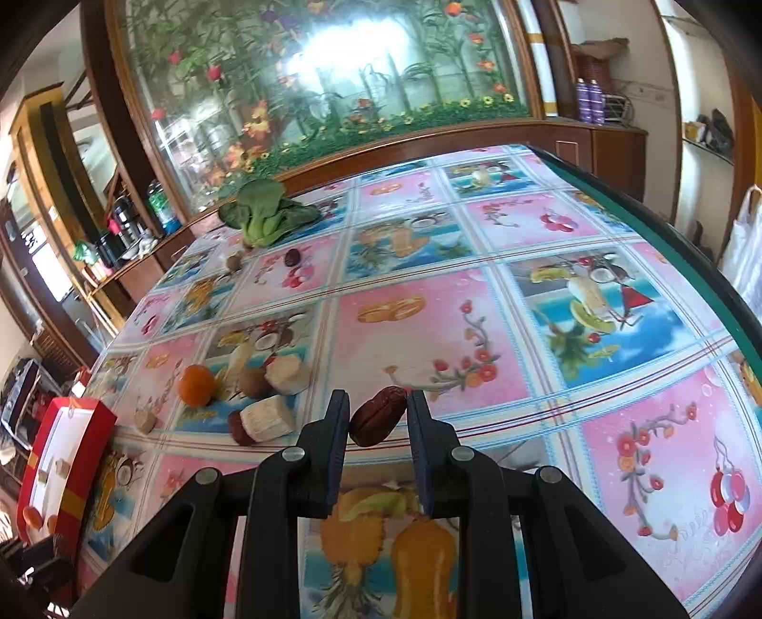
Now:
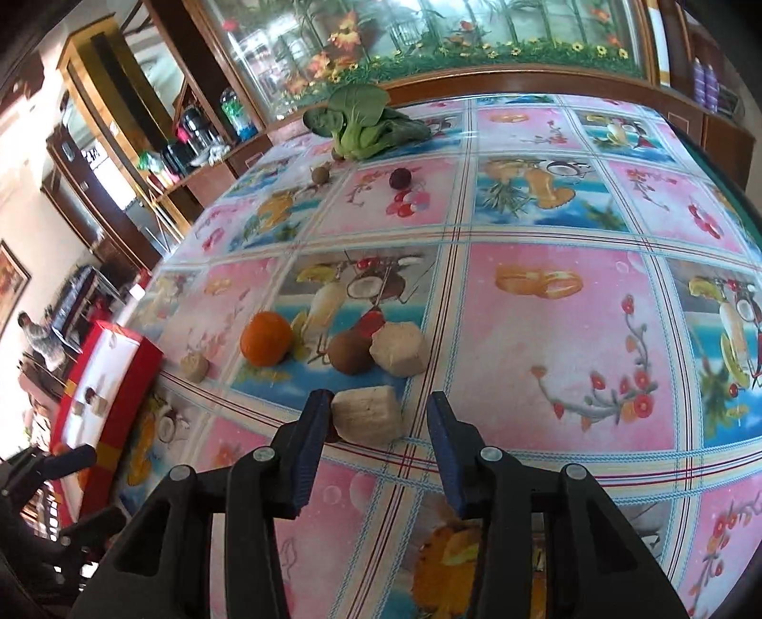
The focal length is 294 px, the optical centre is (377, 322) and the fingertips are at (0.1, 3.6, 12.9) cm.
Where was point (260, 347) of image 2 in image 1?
[191, 391]
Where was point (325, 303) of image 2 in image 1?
[239, 357]
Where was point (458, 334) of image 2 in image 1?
[331, 358]
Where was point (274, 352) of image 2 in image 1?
[202, 394]
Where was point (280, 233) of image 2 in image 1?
[204, 313]
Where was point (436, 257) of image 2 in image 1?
[315, 311]
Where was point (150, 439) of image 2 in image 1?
[111, 488]
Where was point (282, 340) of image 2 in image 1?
[207, 385]
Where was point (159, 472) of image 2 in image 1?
[122, 511]
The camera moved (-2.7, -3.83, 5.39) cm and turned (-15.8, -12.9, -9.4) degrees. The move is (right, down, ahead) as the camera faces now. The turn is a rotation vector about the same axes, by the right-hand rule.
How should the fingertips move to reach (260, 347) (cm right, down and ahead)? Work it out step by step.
Match in image 1: (191, 391)
Lens distortion: too large to triangulate
Depth ≈ 15.7 cm
Right of the camera ≈ -6.7 cm
Down from the camera ≈ 1.5 cm
From the fingertips = (right, down, depth) - fingertips = (-6.7, 1.5, 15.7) - (0.1, 3.6, 12.9) = (-6.8, -2.1, 2.8) cm
If I closed now, would that point be between the fingertips? no
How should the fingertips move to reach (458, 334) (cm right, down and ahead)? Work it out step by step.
Match in image 1: (331, 358)
Lens distortion: small
Corrected for the turn = (331, 358) rotated by (15.8, 12.9, 9.4) degrees = (399, 274)
Parallax in y = 274 - 334 = -60 px
Pixels from centre = 274 - 322 = -48 px
Depth = (focal length * move down - pixels from centre * move ahead) / parallax = (294 * (-3.83) - (-48) * 5.39) / (-60) = (-1126.02 - (-258.72)) / (-60) = -867.3 / (-60) = 14.5 cm
Right of the camera = (x - centre x) * depth / focal length = (458 - 377) * 14.5 / 294 = 4.0 cm
Down from the camera = (y - centre y) * depth / focal length = (334 - 322) * 14.5 / 294 = 0.6 cm
From the fingertips = (right, down, depth) - fingertips = (4.0, 0.6, 14.5) - (0.1, 3.6, 12.9) = (3.9, -3.0, 1.6) cm
If I closed now, would that point be between the fingertips? no
